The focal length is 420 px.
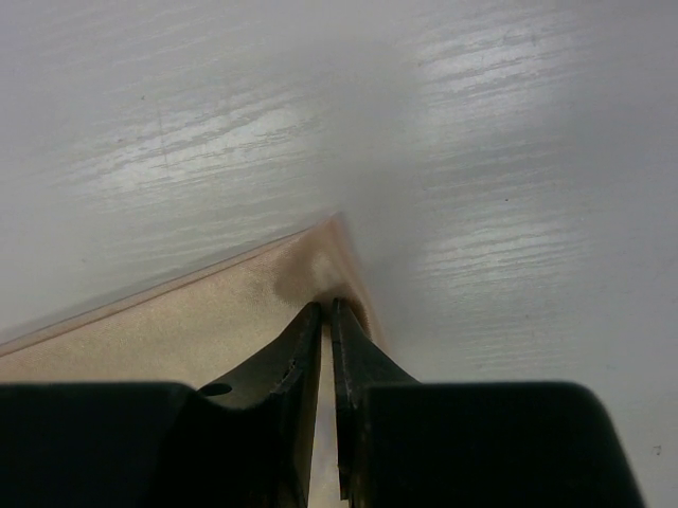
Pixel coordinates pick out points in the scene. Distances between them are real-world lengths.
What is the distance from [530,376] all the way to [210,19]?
6.49 inches

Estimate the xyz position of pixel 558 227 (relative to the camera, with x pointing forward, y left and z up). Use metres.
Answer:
(0.139, -0.073, 0.010)

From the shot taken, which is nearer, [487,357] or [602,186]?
[602,186]

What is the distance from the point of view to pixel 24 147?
0.139 metres

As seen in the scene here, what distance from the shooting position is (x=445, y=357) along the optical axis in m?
0.158

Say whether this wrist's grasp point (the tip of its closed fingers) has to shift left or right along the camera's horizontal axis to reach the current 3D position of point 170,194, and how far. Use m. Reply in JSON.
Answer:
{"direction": "left", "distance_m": 0.053}

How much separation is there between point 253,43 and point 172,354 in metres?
0.116

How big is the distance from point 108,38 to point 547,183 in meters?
0.145

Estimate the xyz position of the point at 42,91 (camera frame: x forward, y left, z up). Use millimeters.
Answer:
(132, 95, 53)

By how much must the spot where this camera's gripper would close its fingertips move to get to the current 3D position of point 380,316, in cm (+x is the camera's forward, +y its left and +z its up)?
(0.5, -2.0, -0.3)

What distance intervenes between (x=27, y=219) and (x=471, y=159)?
156mm

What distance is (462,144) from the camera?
132 mm

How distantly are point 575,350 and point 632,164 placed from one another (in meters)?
0.068

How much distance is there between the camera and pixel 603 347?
153mm

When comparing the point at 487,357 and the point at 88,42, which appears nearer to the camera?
the point at 88,42

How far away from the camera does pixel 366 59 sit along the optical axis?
12.5 cm

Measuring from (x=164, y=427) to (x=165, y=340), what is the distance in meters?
0.140

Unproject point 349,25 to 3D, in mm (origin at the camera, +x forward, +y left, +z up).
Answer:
(122, -2, 68)

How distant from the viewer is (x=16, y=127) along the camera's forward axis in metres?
0.137

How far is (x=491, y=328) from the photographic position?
0.153 metres

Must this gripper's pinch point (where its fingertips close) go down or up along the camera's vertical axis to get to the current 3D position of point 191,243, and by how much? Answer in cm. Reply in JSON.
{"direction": "up", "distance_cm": 2.4}

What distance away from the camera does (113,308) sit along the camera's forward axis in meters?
0.158

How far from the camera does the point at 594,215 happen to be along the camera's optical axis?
137 mm

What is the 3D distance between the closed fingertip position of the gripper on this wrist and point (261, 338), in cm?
2.9
